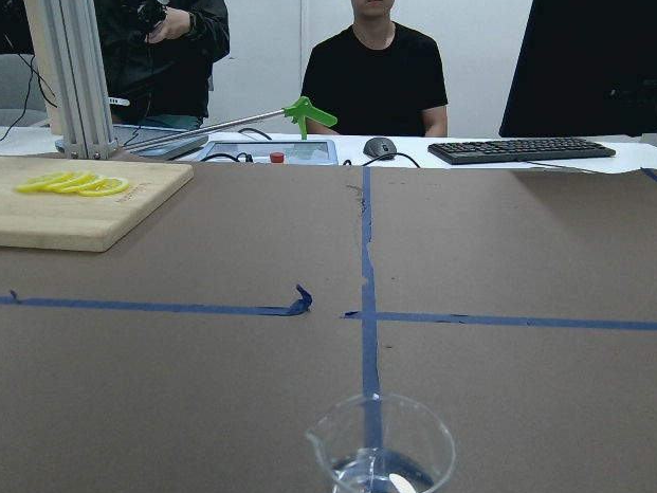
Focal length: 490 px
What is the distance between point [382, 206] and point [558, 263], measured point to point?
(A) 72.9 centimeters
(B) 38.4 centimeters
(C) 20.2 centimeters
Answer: (C)
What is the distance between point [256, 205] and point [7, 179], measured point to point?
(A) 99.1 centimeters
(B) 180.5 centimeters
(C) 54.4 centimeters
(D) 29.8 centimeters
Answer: (D)
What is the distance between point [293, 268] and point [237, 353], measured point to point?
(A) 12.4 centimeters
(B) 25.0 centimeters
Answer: (A)
